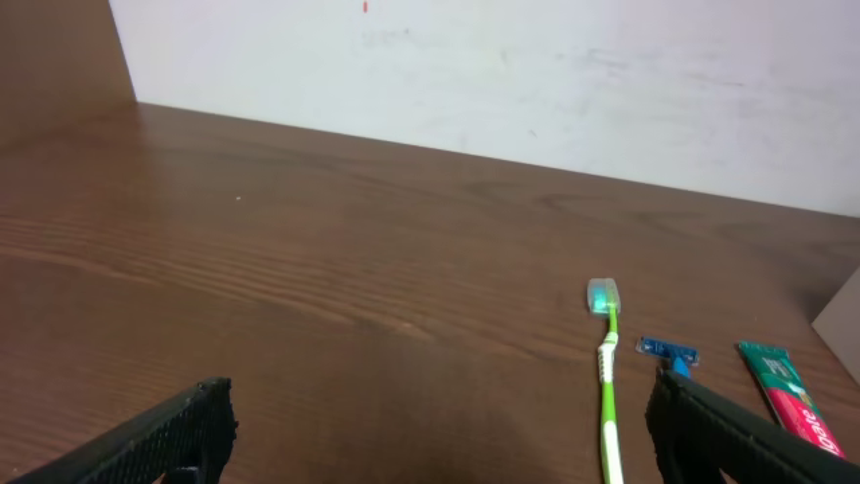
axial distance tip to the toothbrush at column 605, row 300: 22.9 centimetres
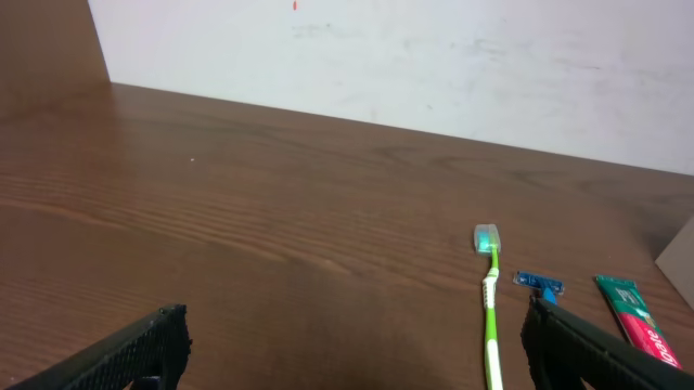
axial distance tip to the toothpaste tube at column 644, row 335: 12.6 centimetres
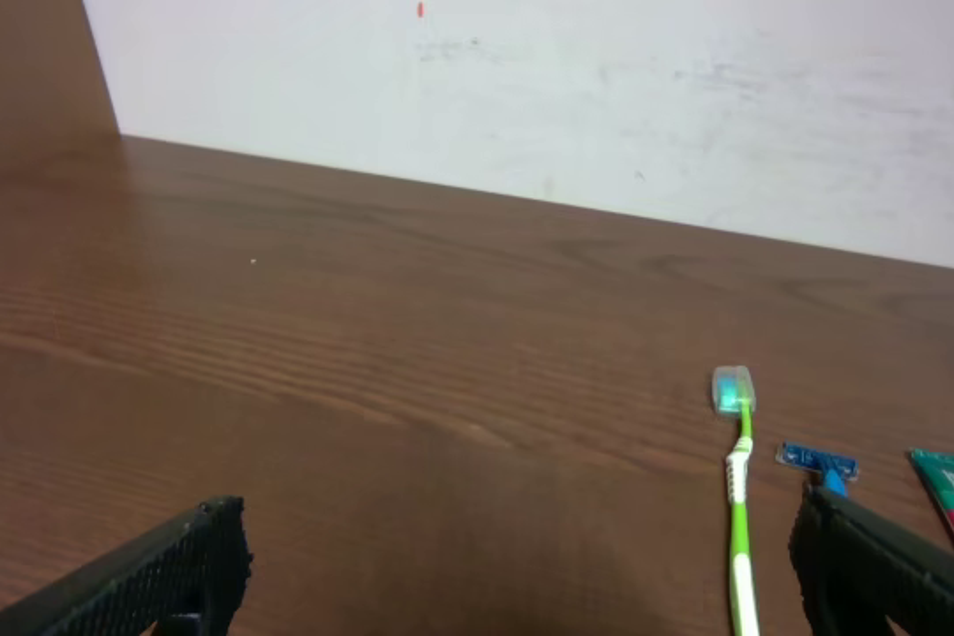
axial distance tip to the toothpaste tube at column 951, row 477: 17.3 centimetres
